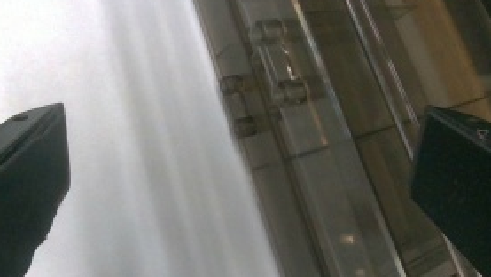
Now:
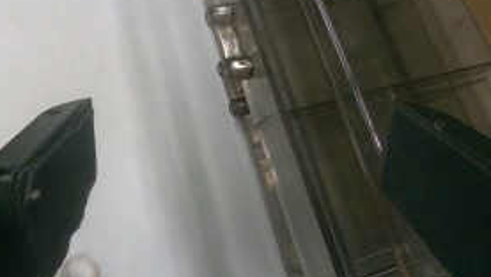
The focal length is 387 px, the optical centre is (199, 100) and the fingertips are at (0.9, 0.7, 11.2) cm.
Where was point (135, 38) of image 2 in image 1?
[125, 45]
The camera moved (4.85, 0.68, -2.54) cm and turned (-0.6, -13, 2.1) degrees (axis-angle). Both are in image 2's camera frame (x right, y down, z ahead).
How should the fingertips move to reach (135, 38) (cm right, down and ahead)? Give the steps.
Same point in image 1: (125, 45)
Lens distortion: small
Corrected for the turn = (125, 45) rotated by (0.6, 13, -2.1) degrees = (212, 43)
Shift in x = 212 - 135 = 77 px
Pixels from centre = 212 - 199 = 13 px
Depth = (focal length * move right - pixels from centre * move ahead) / shift = (387 * 4.85 - 13 * (-2.54)) / 77 = (1876.95 - (-33.02)) / 77 = 1909.97 / 77 = 24.8 cm
Right of the camera = (x - centre x) * depth / focal length = (135 - 199) * 24.8 / 387 = -4.1 cm
Down from the camera = (y - centre y) * depth / focal length = (38 - 100) * 24.8 / 387 = -4.0 cm
From the fingertips = (right, down, depth) - fingertips = (-4.1, -4.0, 24.8) - (0.9, 0.7, 11.2) = (-5.0, -4.7, 13.6) cm
If I closed now, would that point be between the fingertips? no
